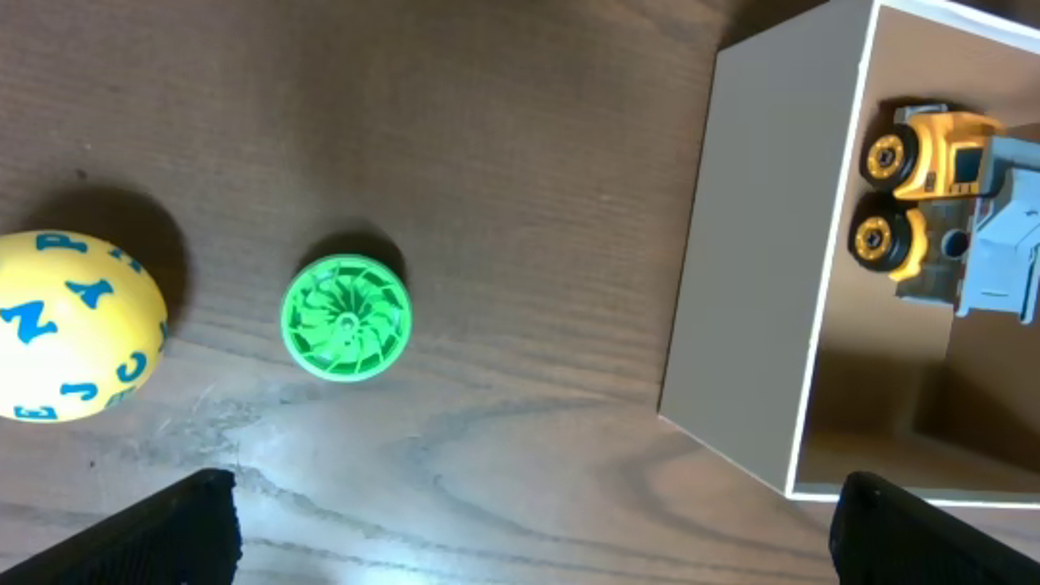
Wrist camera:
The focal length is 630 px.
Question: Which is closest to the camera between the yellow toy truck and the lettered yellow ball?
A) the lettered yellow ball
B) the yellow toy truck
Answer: A) the lettered yellow ball

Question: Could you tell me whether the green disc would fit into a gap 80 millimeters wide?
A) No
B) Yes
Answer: B) Yes

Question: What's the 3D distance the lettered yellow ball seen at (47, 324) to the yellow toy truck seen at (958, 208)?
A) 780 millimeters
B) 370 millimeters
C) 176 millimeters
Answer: B) 370 millimeters

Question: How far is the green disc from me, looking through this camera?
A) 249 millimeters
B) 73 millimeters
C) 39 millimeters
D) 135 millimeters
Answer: A) 249 millimeters

